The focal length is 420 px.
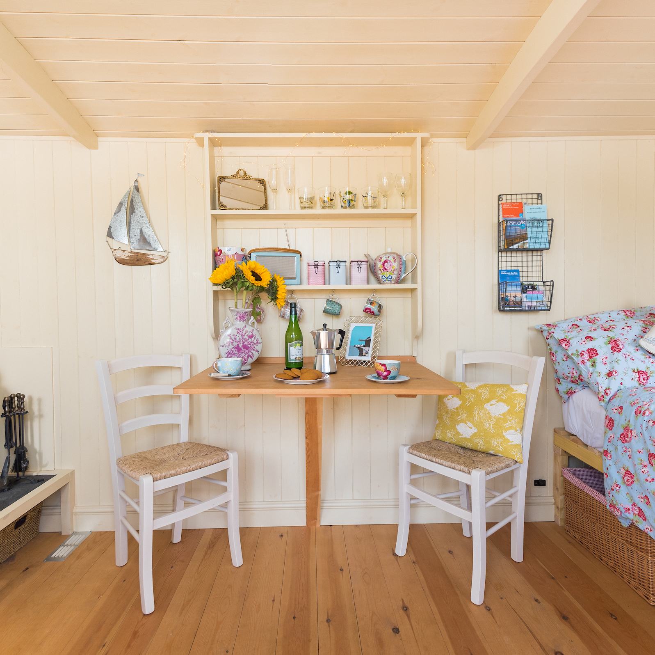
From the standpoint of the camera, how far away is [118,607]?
1.68m

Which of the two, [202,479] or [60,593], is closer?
[60,593]

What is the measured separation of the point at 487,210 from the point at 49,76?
219 centimetres

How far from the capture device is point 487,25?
1513 mm

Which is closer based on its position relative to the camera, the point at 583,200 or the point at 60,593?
the point at 60,593

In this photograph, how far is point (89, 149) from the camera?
2236mm

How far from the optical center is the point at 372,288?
2.13 metres

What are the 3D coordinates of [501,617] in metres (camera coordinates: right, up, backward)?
(0.67, -1.11, -1.59)

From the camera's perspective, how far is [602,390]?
1.90m

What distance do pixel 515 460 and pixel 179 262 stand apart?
1.95 meters

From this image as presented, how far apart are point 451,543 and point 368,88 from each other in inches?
88.1

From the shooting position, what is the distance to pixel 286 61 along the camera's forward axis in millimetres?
1695

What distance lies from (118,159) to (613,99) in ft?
8.24

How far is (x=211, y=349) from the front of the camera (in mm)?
2305

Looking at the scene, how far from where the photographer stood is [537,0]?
140 centimetres

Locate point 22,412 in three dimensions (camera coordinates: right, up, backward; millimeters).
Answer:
(-1582, -440, -2162)

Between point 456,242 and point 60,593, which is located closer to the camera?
point 60,593

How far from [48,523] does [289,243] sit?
6.63 ft

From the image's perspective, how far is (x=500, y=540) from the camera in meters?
2.15

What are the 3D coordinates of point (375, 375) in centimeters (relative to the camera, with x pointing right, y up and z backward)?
(21, -22, -186)

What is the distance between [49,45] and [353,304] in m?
1.71
